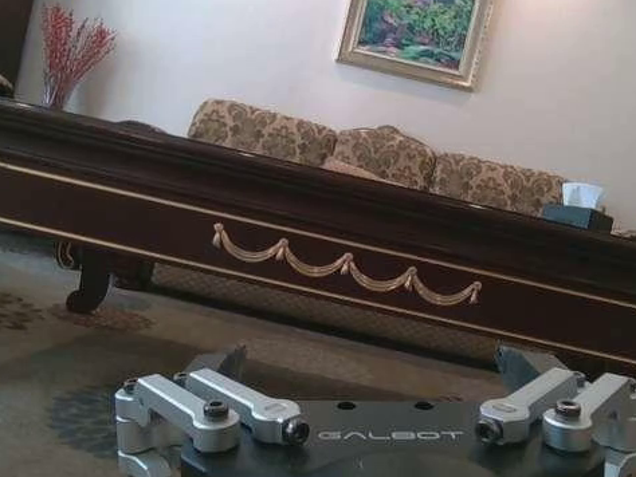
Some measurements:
(1) What is the distance between the camera and the spot at pixel (596, 142)?
Solution: 294 cm
(2) What is the distance between the camera and the spot at pixel (396, 58)?
Solution: 302 cm
(3) What is the distance between the camera and the framed painting located at (412, 16)?
Solution: 301 cm
(4) What is the distance between the camera and the spot at pixel (380, 20)?
Solution: 302 cm
(5) What is the distance between the camera and the spot at pixel (515, 55)?
Solution: 298 cm
